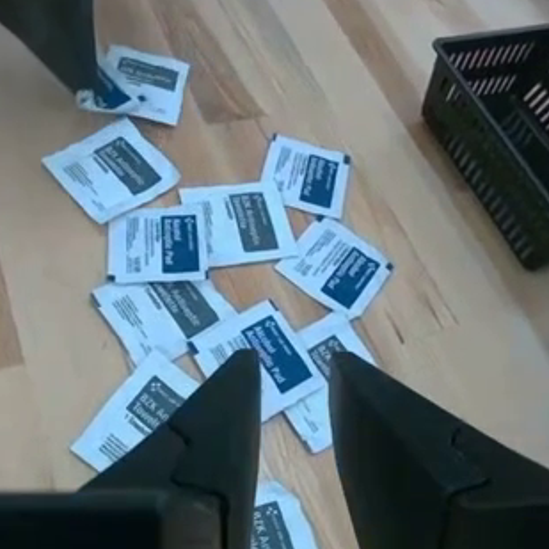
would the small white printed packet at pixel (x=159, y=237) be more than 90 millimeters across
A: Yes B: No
B
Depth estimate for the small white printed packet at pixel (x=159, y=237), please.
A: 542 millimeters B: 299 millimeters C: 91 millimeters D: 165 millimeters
B
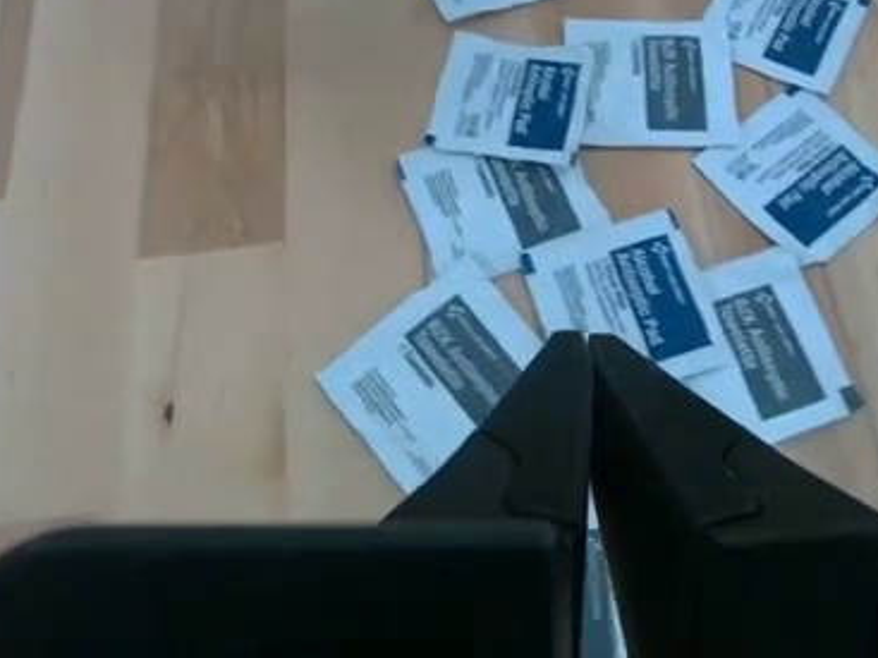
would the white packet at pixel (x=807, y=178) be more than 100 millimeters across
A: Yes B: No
B
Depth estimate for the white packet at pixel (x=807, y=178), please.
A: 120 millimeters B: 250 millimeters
B
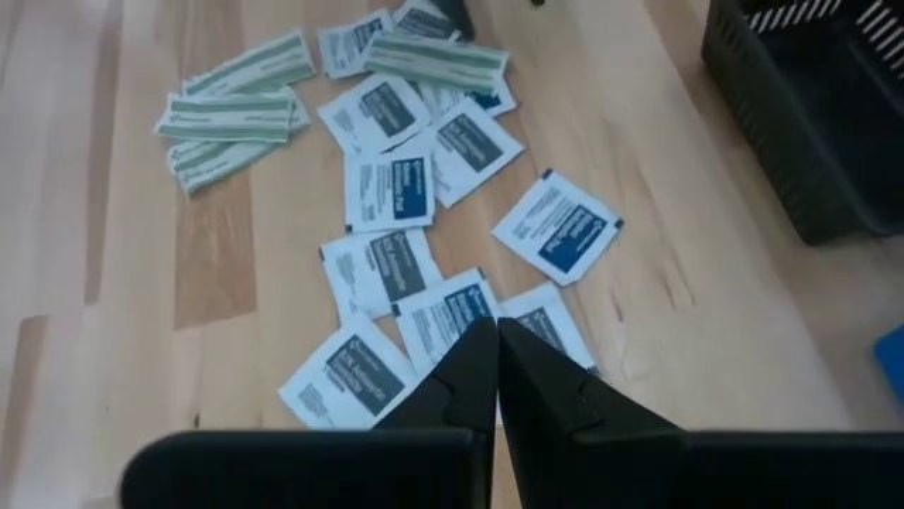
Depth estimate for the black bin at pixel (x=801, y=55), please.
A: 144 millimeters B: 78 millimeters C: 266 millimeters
C
